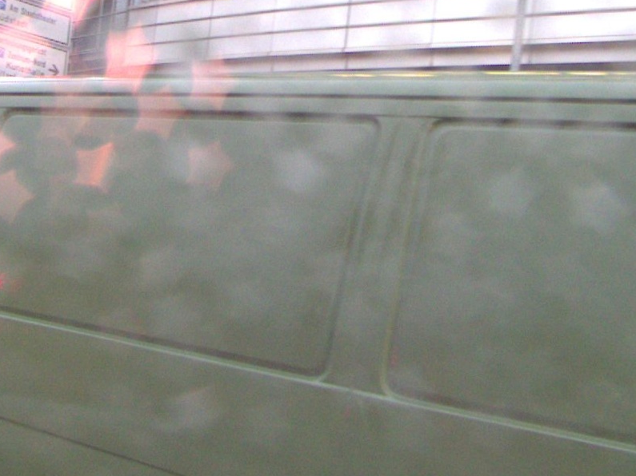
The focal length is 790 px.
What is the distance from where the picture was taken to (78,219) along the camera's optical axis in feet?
6.12

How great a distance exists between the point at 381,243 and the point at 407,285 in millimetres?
96

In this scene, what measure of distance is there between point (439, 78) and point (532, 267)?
505mm

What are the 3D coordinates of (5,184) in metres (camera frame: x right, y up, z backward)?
(-0.82, 0.13, -2.03)

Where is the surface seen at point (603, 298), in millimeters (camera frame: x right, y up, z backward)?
(479, -99, -1362)

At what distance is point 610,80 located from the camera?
1.52m

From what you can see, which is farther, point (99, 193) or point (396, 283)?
point (99, 193)

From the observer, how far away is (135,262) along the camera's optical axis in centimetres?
163

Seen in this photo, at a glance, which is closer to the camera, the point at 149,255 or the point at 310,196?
the point at 310,196

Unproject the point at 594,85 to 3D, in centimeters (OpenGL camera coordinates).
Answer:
(49, 26, -144)

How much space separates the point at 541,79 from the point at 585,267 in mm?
469

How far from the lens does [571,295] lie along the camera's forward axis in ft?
4.06

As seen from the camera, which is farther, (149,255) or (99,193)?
(99,193)

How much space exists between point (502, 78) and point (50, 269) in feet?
3.58

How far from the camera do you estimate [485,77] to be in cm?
160

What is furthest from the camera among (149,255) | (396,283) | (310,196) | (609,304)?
(149,255)

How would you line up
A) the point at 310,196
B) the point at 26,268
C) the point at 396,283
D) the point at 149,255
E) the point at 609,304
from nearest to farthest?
the point at 609,304 → the point at 396,283 → the point at 310,196 → the point at 149,255 → the point at 26,268

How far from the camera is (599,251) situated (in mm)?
1389

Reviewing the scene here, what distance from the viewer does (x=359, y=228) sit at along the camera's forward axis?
142cm

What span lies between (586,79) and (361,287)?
570mm

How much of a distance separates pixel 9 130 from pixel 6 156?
76 millimetres

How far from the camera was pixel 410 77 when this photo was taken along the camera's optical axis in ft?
5.69

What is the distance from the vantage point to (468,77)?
1595 mm
